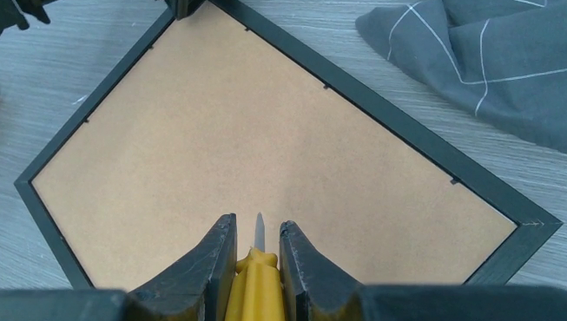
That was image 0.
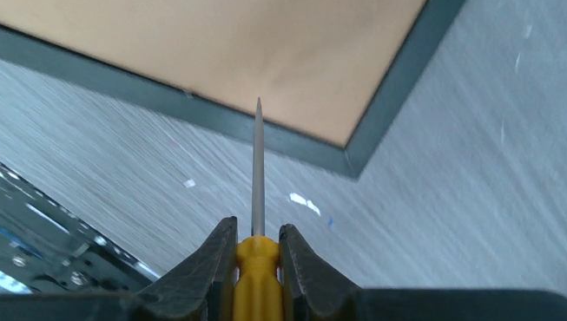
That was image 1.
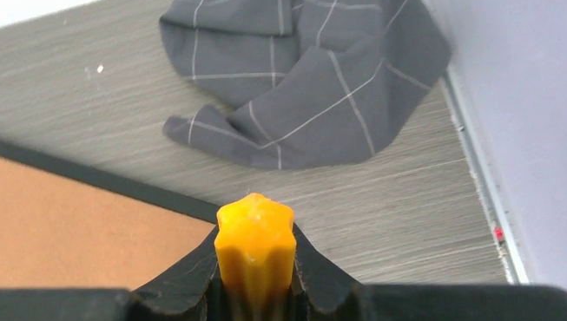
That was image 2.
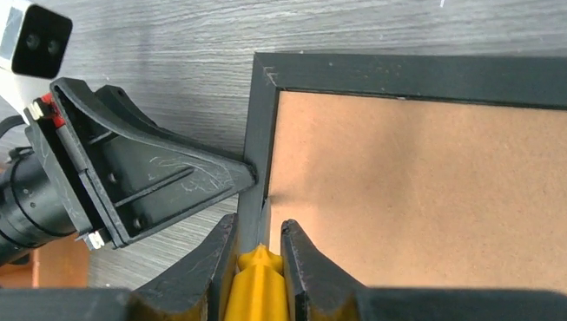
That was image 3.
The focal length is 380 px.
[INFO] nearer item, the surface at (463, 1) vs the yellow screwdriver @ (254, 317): yellow screwdriver @ (254, 317)
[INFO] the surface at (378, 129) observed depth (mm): 195
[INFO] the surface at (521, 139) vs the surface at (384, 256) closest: surface at (521, 139)
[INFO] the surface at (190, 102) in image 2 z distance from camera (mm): 448
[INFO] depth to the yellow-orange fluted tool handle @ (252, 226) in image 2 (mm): 85
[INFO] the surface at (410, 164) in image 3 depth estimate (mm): 187
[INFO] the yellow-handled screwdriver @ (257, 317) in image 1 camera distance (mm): 91
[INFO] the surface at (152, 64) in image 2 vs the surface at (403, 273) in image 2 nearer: surface at (403, 273) in image 2
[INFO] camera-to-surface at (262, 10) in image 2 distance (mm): 431
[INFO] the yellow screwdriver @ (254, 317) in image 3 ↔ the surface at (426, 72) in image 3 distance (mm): 144
